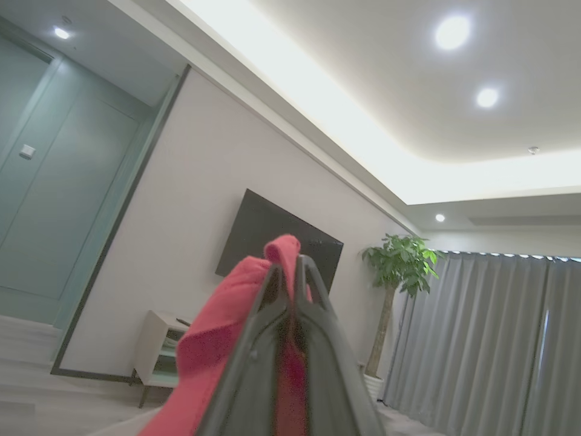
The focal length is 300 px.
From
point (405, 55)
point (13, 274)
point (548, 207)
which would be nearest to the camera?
point (405, 55)

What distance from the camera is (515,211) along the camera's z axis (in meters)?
2.91

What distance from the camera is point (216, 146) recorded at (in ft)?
7.96

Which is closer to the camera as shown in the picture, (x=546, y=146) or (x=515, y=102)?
(x=515, y=102)

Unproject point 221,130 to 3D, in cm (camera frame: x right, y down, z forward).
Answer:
(-55.6, -69.9, 245.4)

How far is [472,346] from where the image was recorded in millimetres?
3067

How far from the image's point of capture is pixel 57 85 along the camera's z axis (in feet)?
8.43

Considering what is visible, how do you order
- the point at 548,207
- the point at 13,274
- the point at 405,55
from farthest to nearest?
the point at 548,207, the point at 13,274, the point at 405,55

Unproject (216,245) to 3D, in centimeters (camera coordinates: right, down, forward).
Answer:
(-58.5, 22.2, 236.5)

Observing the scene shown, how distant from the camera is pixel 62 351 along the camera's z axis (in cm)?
175.2

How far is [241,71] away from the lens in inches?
94.98

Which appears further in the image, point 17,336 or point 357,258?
point 357,258

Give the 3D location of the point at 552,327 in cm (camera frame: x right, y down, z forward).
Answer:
(247.9, 103.4, 266.8)

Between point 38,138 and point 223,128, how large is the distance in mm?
1547

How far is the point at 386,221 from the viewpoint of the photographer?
139.88 inches

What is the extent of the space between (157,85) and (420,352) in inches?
154.96

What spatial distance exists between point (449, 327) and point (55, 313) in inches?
155.94

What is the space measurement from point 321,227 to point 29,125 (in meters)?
2.65

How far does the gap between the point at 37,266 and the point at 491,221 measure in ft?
14.45

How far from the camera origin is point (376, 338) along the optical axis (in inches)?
127.55

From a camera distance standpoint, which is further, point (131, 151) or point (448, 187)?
point (448, 187)

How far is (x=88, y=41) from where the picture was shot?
237.2 cm

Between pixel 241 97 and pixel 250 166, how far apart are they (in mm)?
558
